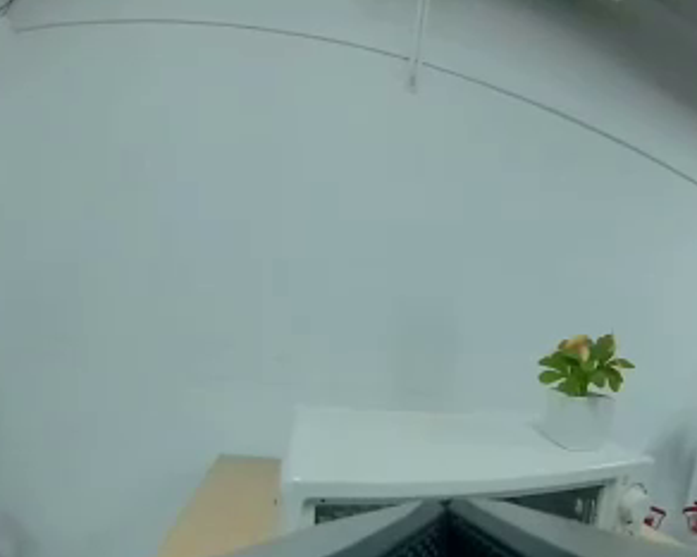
Q: Is the spot at x=609, y=178 nearer than 54cm to the camera or not? True or false?
A: false
Q: In this image, which is closer: the spot at x=438, y=20 or the point at x=449, y=453?
A: The point at x=449, y=453 is the nearer one.
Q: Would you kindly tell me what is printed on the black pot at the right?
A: The pot at the right is actually white rather than black, and no printing is visible on it.
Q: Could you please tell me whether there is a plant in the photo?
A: Yes, there is.
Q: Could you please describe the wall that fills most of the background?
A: It is a plain, pale wall with a bluish-grey tint.
